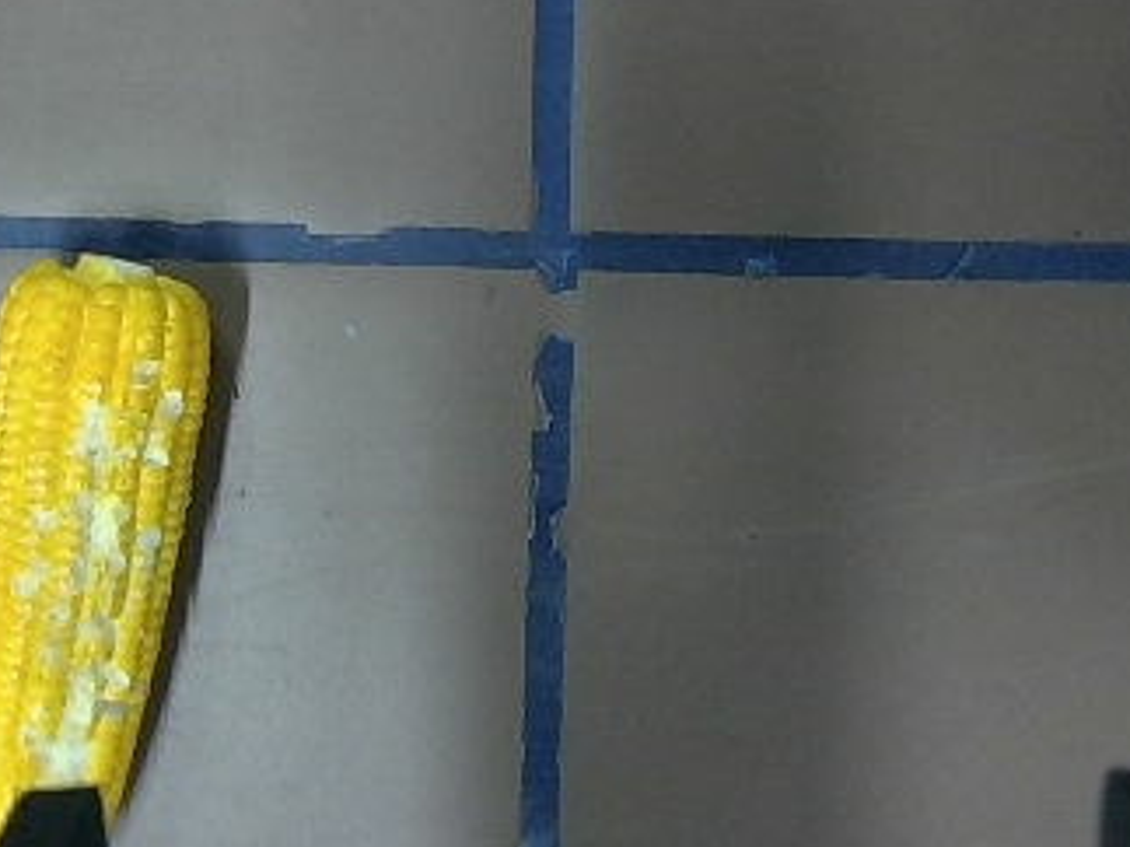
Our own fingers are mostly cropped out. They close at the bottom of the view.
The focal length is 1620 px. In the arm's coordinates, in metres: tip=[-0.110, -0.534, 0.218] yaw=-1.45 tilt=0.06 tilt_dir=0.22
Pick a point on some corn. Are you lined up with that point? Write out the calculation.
Corn: at (92, 404)
Spot straight below the gripper: (524, 439)
Gap right in the image ~ -0.092 m
Gap up in the image ~ 0.015 m
Image right, in the arm's axes = (cos(yaw), sin(yaw)) = (cos(-1.45), sin(-1.45)) = (0.121, -0.993)
Image up, in the arm's axes = (-sin(yaw), cos(yaw)) = (0.993, 0.121)
Move = gap right * image right + gap up * image up = -0.092 * (0.121, -0.993) + 0.015 * (0.993, 0.121) = (0.004, 0.093) m
Goal = tip + move = (-0.110, -0.534) + (0.004, 0.093) = (-0.106, -0.441) m
Length of the move = sqrt(0.004**2 + 0.093**2) = 0.093 m
Lined up (within 0.02 m)? 0.093 >= 0.02, so no
